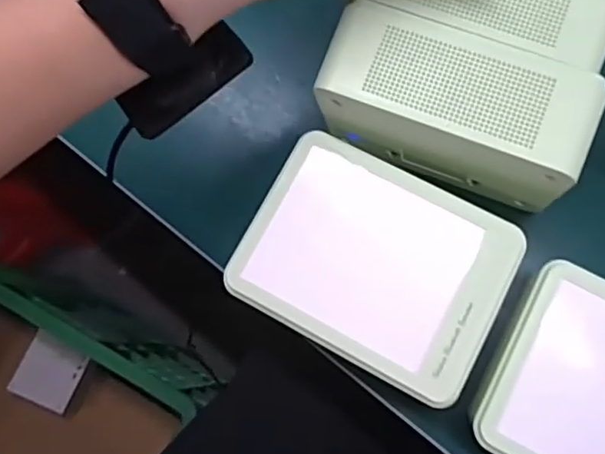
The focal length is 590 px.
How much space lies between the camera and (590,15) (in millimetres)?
275

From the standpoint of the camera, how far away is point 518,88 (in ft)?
0.899

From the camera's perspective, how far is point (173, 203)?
1.338 feet

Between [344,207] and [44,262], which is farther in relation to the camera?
[44,262]

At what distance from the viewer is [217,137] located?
1.339 ft

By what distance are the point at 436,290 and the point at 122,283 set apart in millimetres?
962

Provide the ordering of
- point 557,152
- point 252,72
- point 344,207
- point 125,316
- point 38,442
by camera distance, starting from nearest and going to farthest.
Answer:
1. point 557,152
2. point 344,207
3. point 252,72
4. point 38,442
5. point 125,316

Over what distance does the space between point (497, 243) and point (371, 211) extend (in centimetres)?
7.1

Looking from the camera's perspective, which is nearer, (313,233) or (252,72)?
(313,233)

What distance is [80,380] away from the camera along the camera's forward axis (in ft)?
3.103

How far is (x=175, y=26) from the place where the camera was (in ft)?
0.839

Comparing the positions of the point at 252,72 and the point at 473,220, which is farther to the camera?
the point at 252,72

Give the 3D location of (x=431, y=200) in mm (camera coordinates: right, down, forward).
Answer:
(74, -16, 329)

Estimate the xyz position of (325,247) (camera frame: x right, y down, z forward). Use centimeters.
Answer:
(1.4, 1.1, 33.4)

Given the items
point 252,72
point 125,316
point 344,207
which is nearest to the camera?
point 344,207

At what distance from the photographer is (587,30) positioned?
10.79 inches

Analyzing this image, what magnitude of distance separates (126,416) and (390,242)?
29.79 inches

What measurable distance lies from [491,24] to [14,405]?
915 mm

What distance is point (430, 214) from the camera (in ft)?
1.070

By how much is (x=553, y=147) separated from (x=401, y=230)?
3.78 inches

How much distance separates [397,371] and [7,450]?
812 millimetres

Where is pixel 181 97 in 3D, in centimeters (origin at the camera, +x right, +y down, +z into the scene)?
(-5.9, -6.6, 29.9)

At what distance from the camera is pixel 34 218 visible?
1.073 meters
